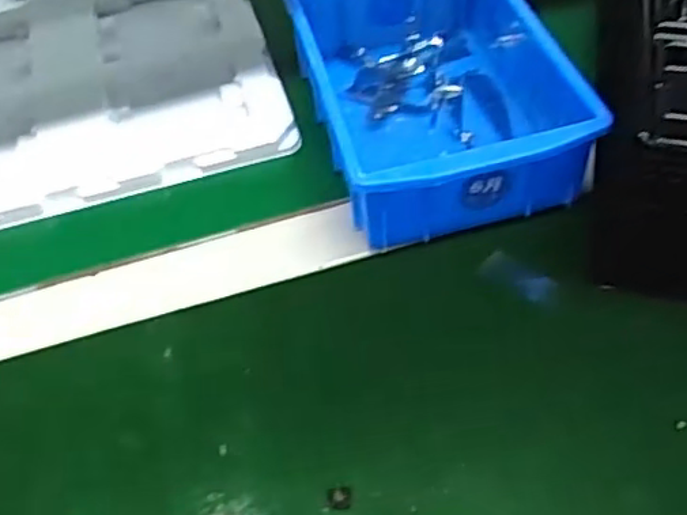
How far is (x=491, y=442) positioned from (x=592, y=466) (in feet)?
0.145

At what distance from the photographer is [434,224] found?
419 millimetres

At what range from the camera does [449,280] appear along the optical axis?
434mm

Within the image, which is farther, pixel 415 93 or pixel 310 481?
pixel 415 93

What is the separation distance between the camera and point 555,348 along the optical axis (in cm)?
40.0

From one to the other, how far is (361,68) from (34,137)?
0.222m

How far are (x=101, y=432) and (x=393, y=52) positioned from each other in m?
0.313

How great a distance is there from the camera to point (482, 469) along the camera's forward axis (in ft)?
1.170

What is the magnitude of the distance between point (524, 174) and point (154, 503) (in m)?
0.246

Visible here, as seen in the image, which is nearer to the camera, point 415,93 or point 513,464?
point 513,464

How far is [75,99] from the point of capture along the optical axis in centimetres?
52.5

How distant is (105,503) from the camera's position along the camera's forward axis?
351 mm

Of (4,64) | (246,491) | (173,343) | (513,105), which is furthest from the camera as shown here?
(4,64)

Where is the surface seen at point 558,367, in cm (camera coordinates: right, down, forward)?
(10.5, 5.4, 39.3)

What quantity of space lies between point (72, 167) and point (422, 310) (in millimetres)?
238

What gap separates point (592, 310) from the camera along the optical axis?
0.414 m

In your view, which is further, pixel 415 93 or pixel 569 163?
pixel 415 93

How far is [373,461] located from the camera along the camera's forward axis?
35.7 centimetres

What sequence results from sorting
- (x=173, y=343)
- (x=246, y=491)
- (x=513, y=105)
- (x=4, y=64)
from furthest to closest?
(x=4, y=64) → (x=513, y=105) → (x=173, y=343) → (x=246, y=491)

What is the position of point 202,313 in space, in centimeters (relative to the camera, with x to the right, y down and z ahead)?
(-7.6, 3.0, 41.6)

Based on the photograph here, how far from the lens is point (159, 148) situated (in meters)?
0.487

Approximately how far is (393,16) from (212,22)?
5.38 inches

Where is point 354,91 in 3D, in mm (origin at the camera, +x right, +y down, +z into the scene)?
(7, -109, 512)
